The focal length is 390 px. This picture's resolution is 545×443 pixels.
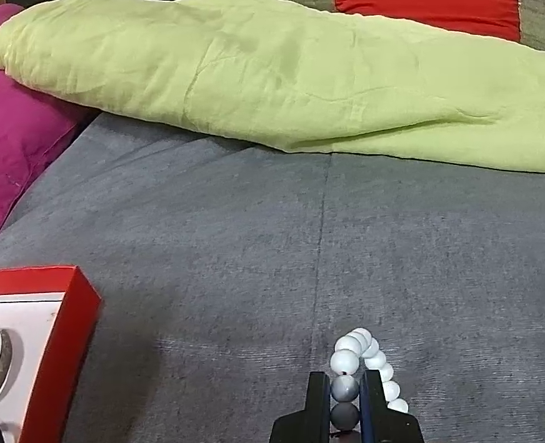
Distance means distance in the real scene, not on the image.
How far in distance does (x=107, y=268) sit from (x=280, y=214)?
13.0 cm

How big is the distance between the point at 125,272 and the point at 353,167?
20.3 cm

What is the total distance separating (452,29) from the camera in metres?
0.661

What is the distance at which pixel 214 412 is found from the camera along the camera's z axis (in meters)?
0.166

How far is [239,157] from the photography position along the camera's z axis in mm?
354

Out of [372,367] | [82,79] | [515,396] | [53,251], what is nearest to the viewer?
[372,367]

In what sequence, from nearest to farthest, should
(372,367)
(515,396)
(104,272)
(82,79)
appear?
(372,367), (515,396), (104,272), (82,79)

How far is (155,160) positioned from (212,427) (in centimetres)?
25.9

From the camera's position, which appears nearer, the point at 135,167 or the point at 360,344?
the point at 360,344

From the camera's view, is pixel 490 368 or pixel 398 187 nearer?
pixel 490 368

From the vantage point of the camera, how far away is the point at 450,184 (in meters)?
0.298

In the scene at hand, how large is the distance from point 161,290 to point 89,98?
23.8 cm

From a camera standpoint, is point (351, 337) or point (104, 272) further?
point (104, 272)

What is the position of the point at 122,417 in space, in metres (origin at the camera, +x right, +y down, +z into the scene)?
(-0.080, 0.094, 0.165)

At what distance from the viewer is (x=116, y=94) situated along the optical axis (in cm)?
34.1

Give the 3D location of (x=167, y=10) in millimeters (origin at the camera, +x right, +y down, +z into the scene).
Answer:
(-131, -248, 391)

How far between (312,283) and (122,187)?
0.661 feet

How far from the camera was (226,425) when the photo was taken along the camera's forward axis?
0.160 meters

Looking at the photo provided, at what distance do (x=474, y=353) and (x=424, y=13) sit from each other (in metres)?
0.747

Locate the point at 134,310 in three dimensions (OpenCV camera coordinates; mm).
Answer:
(-87, 51, 222)

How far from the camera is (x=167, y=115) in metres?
0.352

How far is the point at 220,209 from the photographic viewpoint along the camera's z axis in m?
0.293

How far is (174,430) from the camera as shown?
0.523 feet
